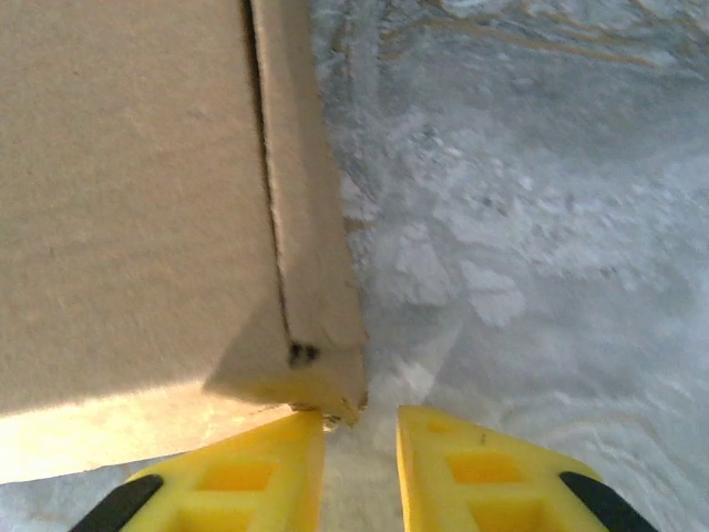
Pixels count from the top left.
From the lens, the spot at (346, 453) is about 9.9 centimeters away.
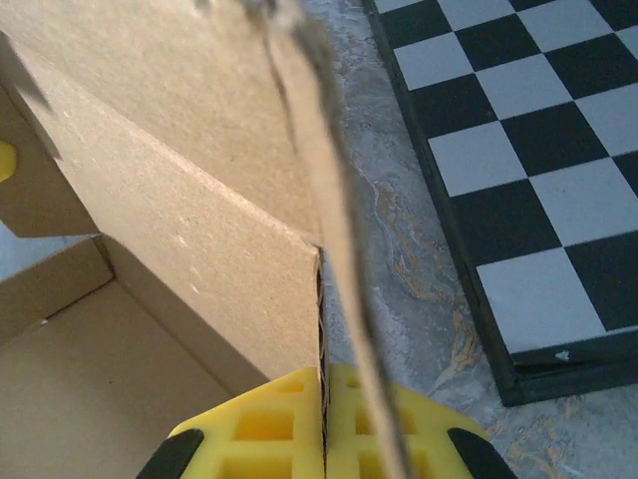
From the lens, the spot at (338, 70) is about 31.7 centimeters away.
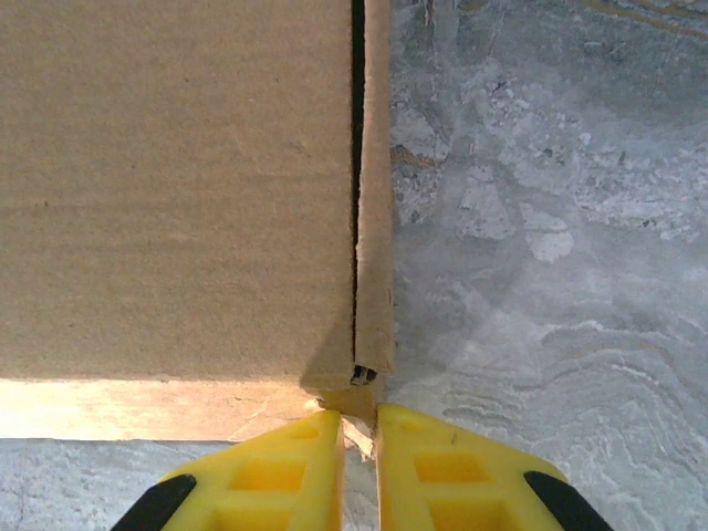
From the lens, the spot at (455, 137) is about 11.7 centimeters away.
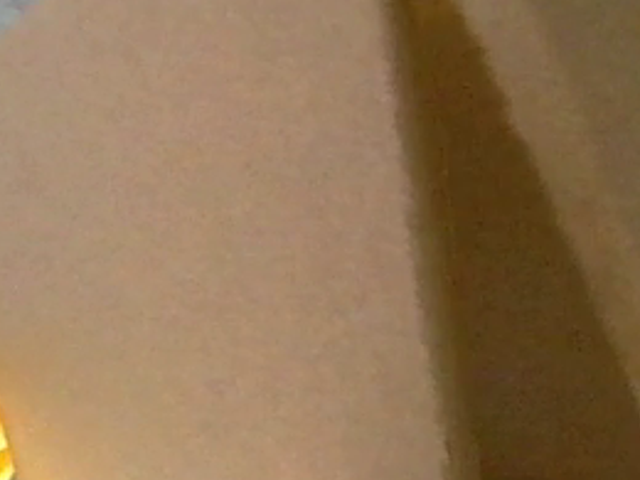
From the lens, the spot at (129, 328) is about 13.9 centimeters away.
